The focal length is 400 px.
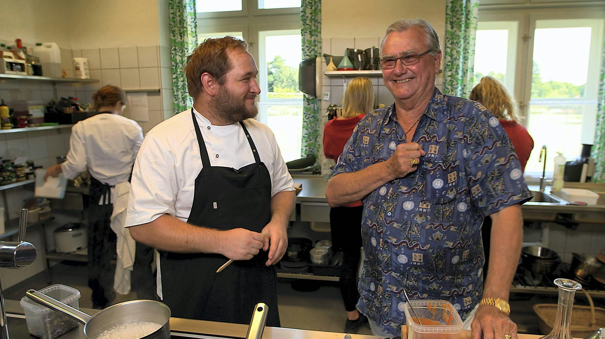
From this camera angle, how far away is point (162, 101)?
400 centimetres

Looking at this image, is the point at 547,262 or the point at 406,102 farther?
the point at 547,262

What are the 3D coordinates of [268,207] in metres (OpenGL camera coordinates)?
(-0.13, -0.14, -1.51)

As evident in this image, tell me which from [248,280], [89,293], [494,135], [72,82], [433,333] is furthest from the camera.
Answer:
[72,82]

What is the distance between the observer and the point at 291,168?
377 cm

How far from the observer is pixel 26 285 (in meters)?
3.57

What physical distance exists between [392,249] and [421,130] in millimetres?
403

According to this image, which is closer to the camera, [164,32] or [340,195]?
[340,195]

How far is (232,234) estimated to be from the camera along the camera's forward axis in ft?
4.20

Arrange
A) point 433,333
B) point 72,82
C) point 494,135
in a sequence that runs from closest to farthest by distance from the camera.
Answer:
point 433,333
point 494,135
point 72,82

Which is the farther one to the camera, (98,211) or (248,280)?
(98,211)

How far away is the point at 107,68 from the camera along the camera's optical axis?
13.4ft

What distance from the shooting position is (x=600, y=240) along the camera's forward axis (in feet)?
10.7

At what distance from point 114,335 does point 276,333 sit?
380mm

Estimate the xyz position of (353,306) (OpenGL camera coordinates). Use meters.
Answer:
(0.37, -1.00, -2.89)

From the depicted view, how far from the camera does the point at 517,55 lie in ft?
11.5

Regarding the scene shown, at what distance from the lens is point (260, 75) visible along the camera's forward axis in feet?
13.7

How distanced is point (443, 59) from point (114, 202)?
2.96 m

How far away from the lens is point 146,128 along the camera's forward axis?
4.07m

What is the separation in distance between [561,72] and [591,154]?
76 centimetres

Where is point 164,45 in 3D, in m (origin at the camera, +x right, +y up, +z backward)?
(-1.40, 1.26, -4.00)

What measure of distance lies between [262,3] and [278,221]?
3.20 metres

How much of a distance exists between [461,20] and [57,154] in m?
4.00
